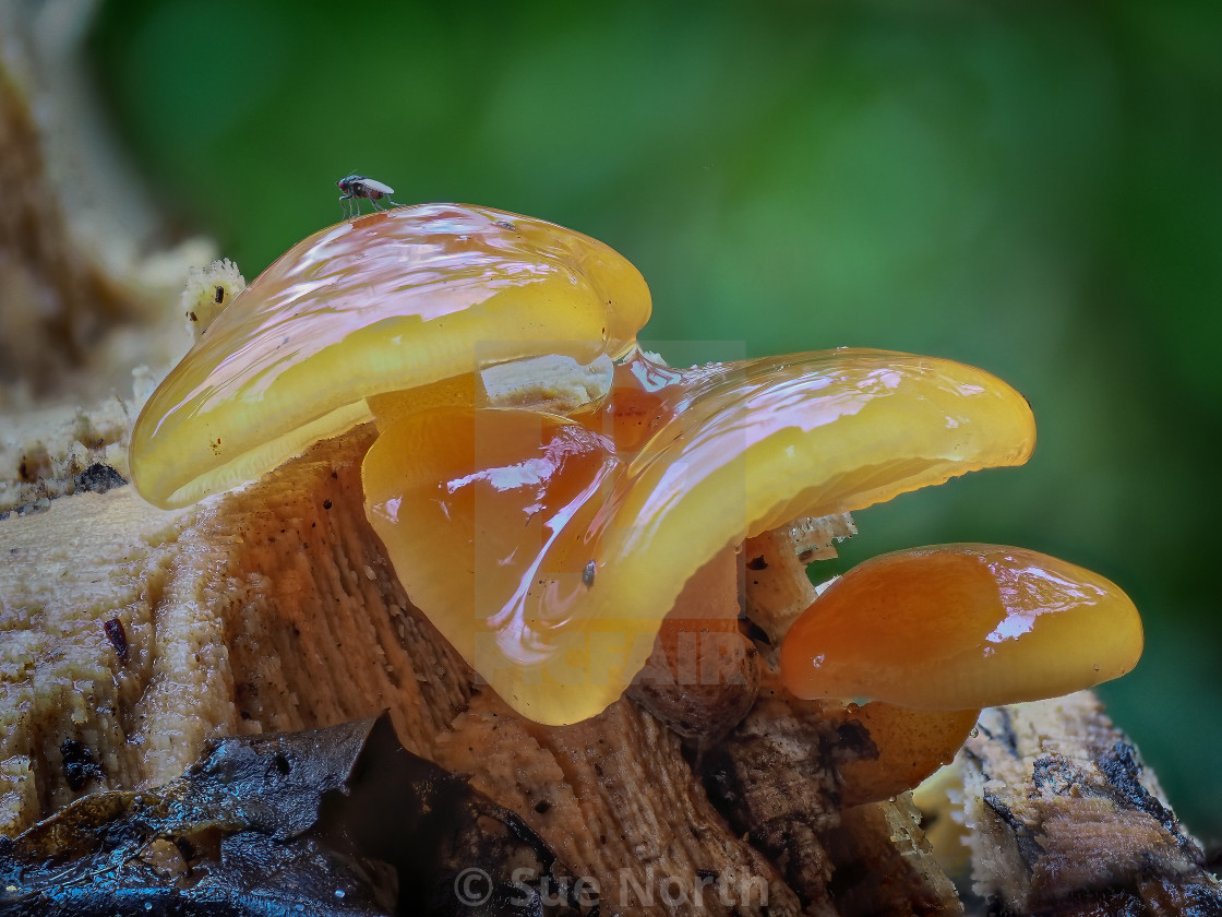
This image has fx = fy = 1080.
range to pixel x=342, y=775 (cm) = 5
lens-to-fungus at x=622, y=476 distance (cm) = 6
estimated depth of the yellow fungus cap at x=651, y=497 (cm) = 5
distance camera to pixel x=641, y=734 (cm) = 6
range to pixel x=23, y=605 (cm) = 6
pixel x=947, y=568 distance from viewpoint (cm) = 6
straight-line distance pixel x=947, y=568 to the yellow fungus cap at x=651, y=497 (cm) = 2
